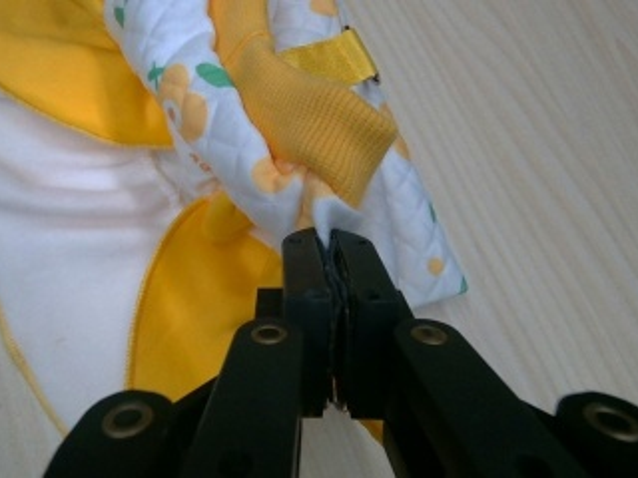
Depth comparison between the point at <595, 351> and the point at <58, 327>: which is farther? The point at <595, 351>
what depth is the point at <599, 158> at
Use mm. 225 millimetres
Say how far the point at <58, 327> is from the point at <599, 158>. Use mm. 259 millimetres
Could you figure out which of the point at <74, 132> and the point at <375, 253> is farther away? The point at <74, 132>
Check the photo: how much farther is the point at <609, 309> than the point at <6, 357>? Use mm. 53 millimetres
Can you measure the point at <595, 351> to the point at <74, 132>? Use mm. 248 millimetres
